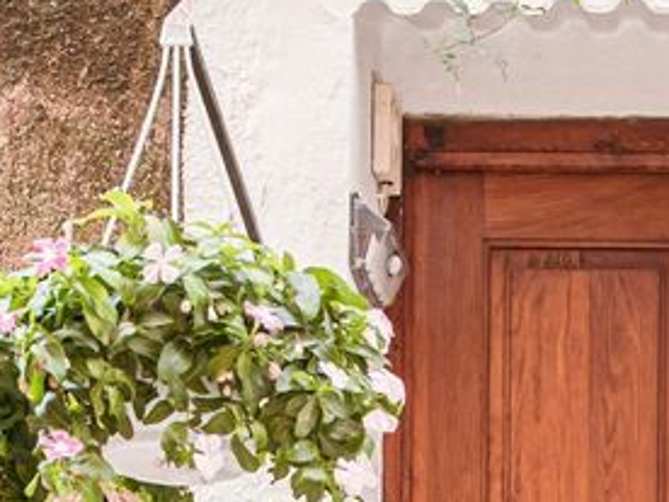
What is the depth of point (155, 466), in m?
2.465
